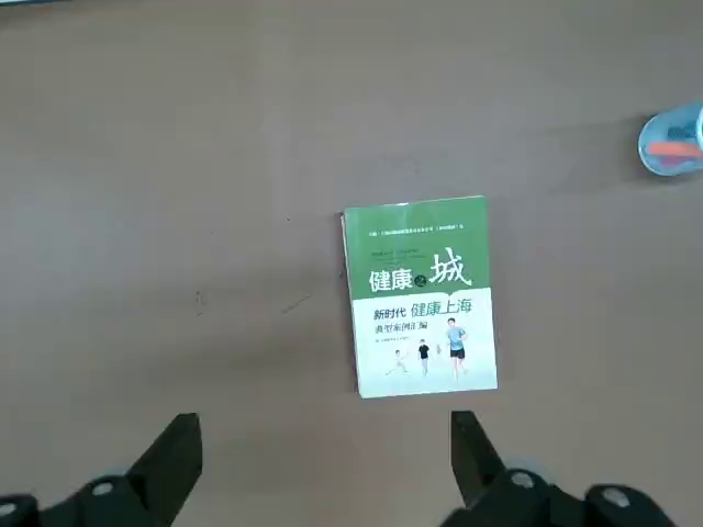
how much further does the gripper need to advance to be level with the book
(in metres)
0.370 m from the fingertips.
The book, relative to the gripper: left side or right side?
Right, no doubt.
